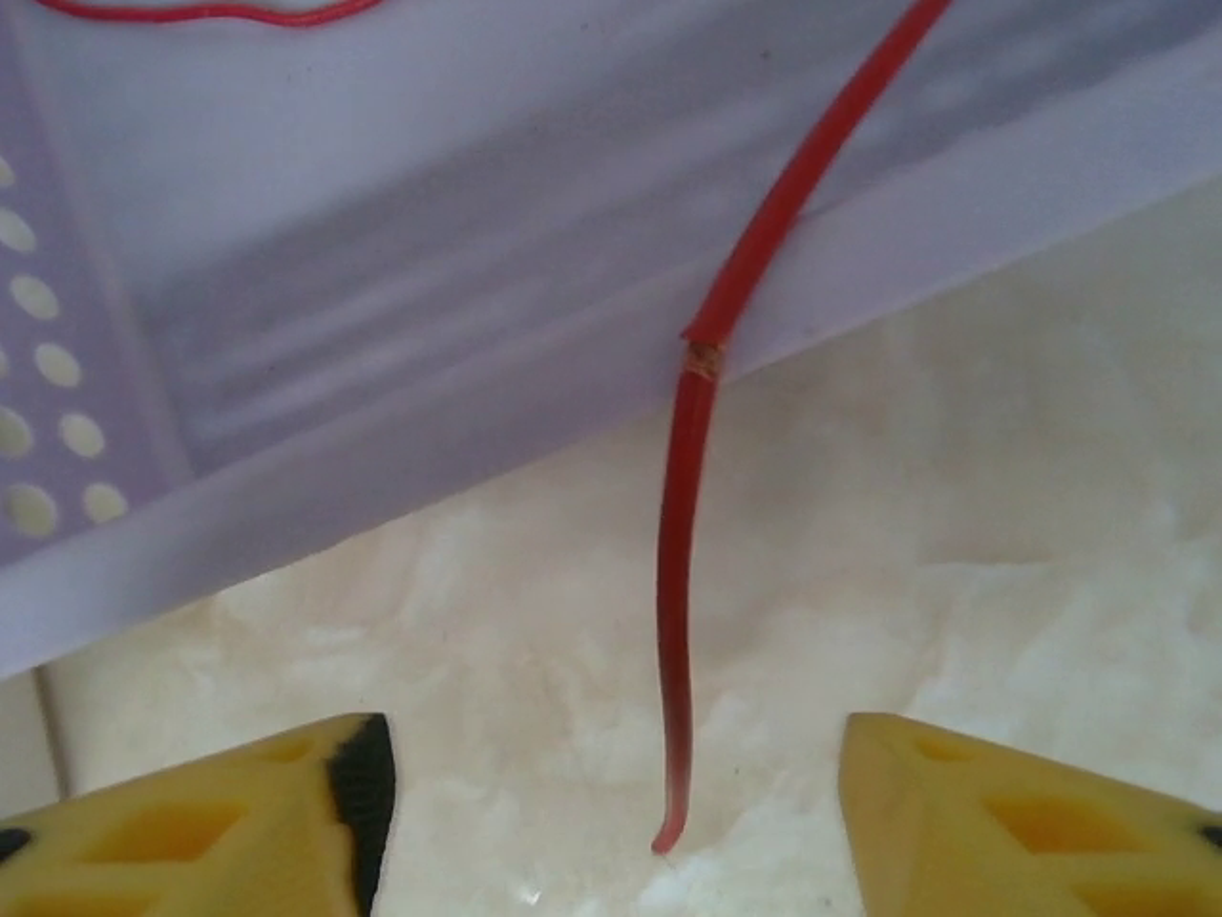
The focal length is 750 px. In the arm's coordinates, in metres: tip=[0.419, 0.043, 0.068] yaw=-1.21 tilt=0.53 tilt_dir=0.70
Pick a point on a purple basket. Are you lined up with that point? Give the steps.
Purple basket: at (478, 287)
Where the gripper would land: (668, 659)
Error right in the image ~ -0.037 m
Error up in the image ~ 0.074 m
Image right, in the arm's axes = (cos(yaw), sin(yaw)) = (cos(-1.21), sin(-1.21)) = (0.353, -0.936)
Image up, in the arm's axes = (-sin(yaw), cos(yaw)) = (0.936, 0.353)
Move = error right * image right + error up * image up = -0.037 * (0.353, -0.936) + 0.074 * (0.936, 0.353) = (0.056, 0.061) m
Goal = tip + move = (0.419, 0.043) + (0.056, 0.061) = (0.475, 0.104) m
Distance to move = sqrt(0.056**2 + 0.061**2) = 0.083 m
Lined up (within 0.02 m)? 0.083 >= 0.02, so no
